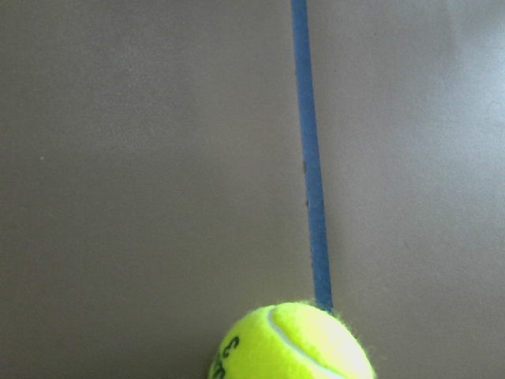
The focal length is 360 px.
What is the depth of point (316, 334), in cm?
13.1
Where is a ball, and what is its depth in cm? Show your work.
Pixel: (288, 339)
Edges: (222, 340), (356, 340)
Apparent size = 356 − 222 = 134 px
True size ≈ 5.1 cm
Depth = focal length × true size ÷ apparent size = 360 × 5.1 ÷ 134 = 13.7 cm
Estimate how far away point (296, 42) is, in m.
0.215
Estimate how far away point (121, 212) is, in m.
0.175
